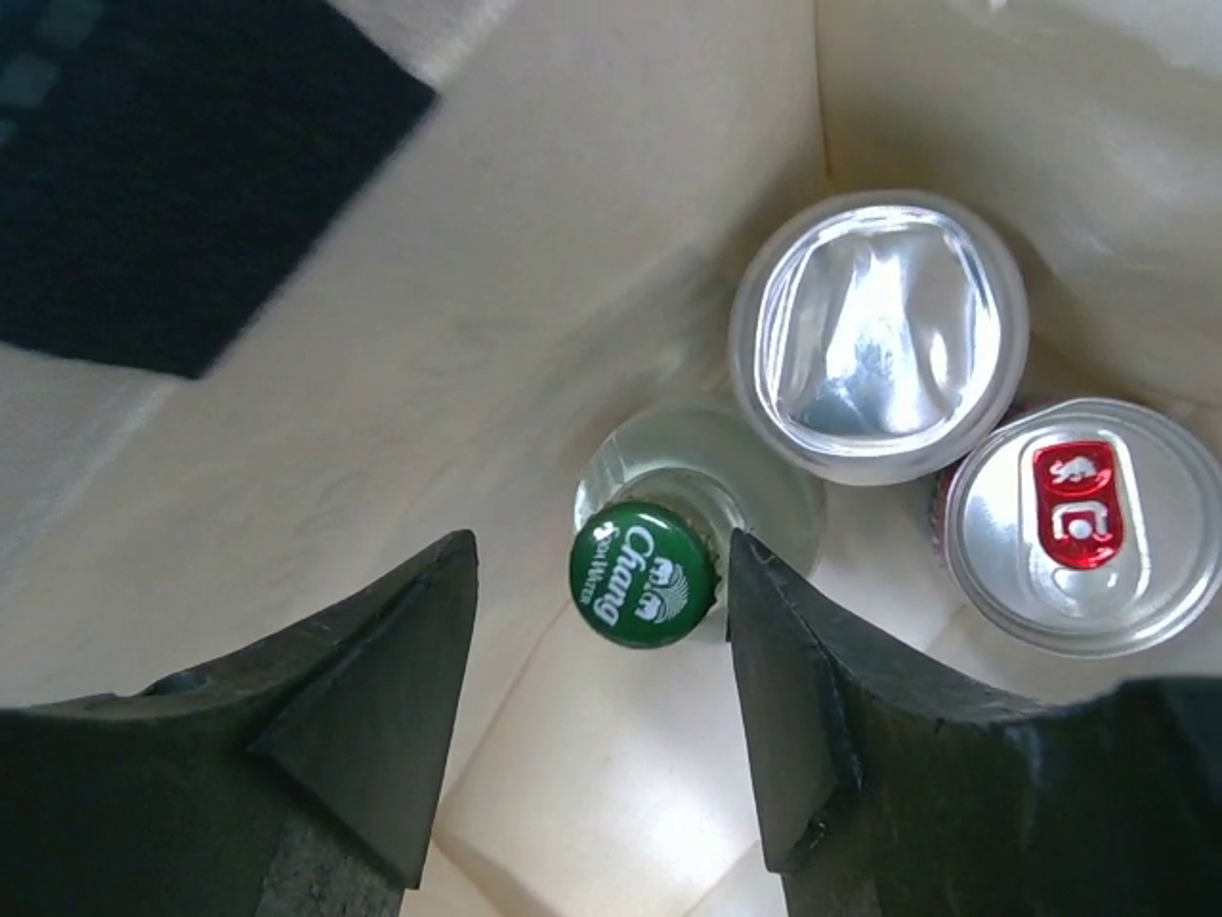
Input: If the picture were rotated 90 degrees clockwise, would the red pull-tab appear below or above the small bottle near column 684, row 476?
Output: below
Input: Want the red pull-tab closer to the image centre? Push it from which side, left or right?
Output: right
